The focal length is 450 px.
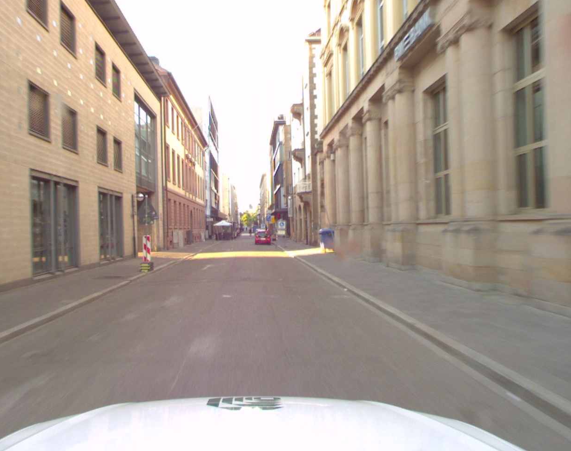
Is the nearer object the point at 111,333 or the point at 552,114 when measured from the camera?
the point at 111,333

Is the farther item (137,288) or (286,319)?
(137,288)

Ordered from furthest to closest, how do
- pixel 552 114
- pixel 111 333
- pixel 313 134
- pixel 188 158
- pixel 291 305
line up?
pixel 188 158 > pixel 313 134 > pixel 291 305 > pixel 552 114 > pixel 111 333

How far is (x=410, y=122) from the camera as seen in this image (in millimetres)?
14678

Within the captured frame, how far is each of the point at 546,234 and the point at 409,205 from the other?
705 cm

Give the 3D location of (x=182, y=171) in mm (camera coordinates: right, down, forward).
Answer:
(-10165, -5101, 42679)

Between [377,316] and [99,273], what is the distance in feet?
37.9

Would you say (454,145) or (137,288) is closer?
(454,145)

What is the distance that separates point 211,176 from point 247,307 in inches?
2607

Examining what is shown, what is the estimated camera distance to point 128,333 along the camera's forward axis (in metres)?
6.80

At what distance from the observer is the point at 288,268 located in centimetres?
1830

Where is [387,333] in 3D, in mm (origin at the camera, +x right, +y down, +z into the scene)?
(1465, 1577, 6887)

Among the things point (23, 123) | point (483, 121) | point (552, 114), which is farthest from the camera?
point (23, 123)

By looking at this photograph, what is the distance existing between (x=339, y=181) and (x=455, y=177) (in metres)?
13.6

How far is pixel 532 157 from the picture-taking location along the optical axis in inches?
368

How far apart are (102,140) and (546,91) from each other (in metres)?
17.4

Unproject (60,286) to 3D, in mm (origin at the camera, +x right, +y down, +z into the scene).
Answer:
(-6466, 1741, 12281)

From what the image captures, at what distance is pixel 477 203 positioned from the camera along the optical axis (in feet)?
33.7

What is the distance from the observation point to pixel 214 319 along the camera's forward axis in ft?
25.1

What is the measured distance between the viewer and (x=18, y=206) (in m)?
11.8

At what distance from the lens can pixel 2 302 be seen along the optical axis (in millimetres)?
9609

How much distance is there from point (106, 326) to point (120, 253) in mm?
15800

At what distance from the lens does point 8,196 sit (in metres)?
11.3
